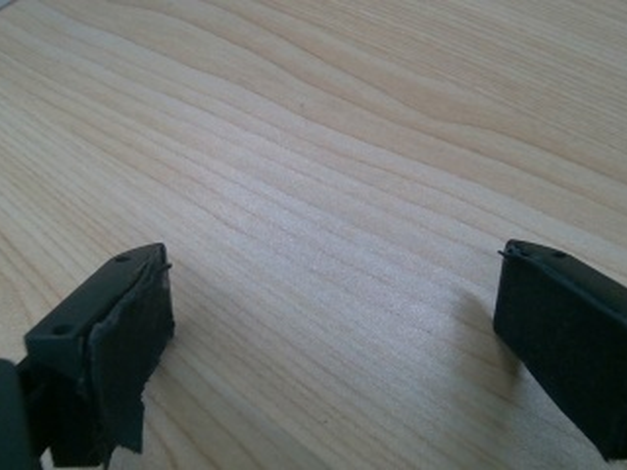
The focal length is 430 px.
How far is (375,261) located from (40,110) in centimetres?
11.8

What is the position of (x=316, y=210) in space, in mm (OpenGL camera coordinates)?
(1, 7, -120)

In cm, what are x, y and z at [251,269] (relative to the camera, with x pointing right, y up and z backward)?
(-1.6, -0.9, -11.1)

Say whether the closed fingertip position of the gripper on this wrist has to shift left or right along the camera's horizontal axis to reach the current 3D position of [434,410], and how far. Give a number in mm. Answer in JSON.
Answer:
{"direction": "right", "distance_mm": 22}

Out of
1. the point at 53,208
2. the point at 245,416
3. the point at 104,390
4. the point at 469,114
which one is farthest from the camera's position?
the point at 469,114

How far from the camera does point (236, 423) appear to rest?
9.2 cm

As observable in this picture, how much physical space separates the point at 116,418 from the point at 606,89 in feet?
0.56

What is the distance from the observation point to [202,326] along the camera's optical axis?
0.10 metres

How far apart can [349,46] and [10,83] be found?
11.8 cm

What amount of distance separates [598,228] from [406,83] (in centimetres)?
7.3

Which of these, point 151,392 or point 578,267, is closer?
point 578,267

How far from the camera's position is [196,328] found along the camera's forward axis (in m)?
0.10

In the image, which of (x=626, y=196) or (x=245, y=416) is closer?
(x=245, y=416)

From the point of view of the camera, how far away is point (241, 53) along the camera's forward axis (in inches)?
5.92

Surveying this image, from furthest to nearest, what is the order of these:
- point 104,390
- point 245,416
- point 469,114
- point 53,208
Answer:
point 469,114, point 53,208, point 245,416, point 104,390

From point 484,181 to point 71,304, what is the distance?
111 mm

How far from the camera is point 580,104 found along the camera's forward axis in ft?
0.47

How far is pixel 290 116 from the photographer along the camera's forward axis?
13.7cm

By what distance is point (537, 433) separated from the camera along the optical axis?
3.73 inches

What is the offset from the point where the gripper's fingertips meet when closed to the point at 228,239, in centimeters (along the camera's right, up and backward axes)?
(-2.8, 0.5, -0.3)

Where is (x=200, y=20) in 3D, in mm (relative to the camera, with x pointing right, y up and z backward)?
(-43, 81, -159)

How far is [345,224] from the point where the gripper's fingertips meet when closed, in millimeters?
12

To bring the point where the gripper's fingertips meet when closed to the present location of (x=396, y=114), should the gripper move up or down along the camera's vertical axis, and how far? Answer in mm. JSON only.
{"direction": "up", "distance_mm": 45}

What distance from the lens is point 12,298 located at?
104mm

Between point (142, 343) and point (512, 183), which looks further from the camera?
point (512, 183)

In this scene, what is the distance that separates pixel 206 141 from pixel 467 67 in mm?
93

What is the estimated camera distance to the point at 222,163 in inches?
5.00
